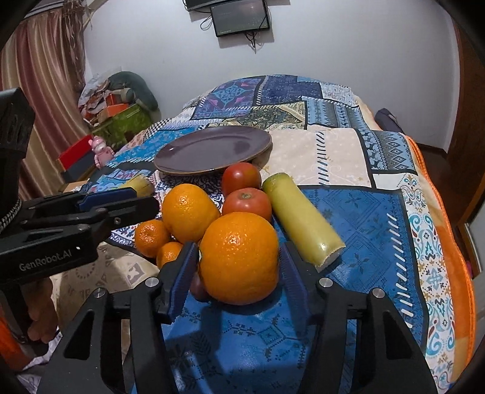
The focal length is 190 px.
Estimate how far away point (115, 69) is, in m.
1.226
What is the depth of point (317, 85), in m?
0.509
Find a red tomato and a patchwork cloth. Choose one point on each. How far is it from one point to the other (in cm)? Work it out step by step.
Red tomato: at (239, 175), depth ≈ 19.6 cm
Patchwork cloth: at (357, 173), depth ≈ 20.5 cm
Gap in the image plane ≈ 15.4 cm
Depth gap = 20.5 − 19.6 = 0.9 cm
Total distance = √(gap in the image plane² + depth gap²) = √(15.4² + 0.9²) = 15.4 cm
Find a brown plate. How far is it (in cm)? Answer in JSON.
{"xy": [208, 149], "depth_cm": 31.5}
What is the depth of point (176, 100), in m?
1.455
